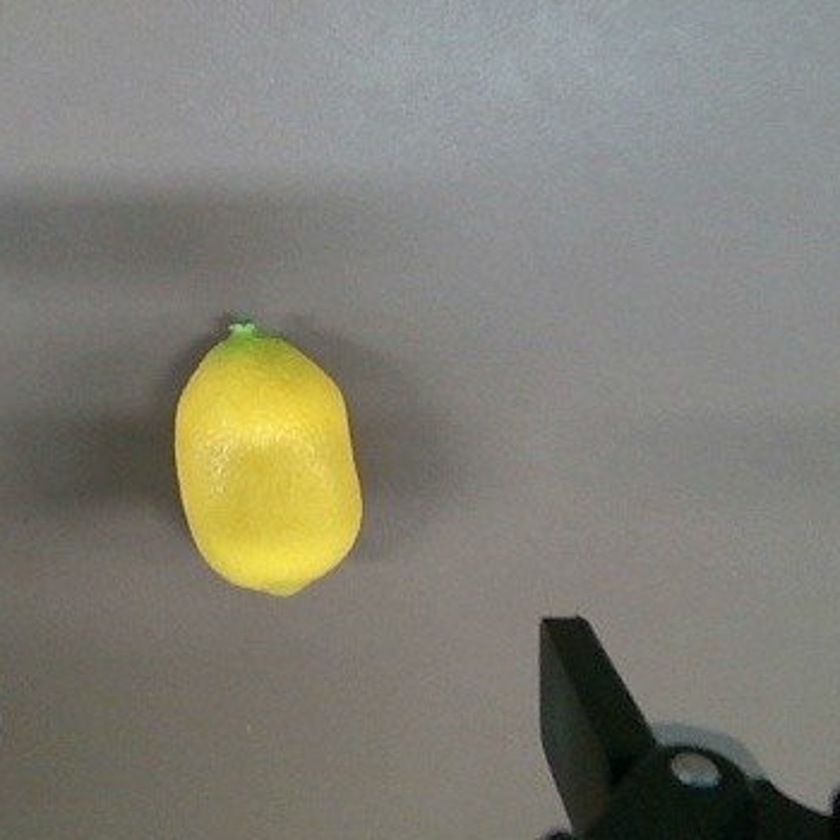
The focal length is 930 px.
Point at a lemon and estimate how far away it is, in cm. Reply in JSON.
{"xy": [262, 433], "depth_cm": 29.3}
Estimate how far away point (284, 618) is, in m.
0.360
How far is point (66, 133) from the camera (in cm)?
32.7
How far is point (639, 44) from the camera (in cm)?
31.9
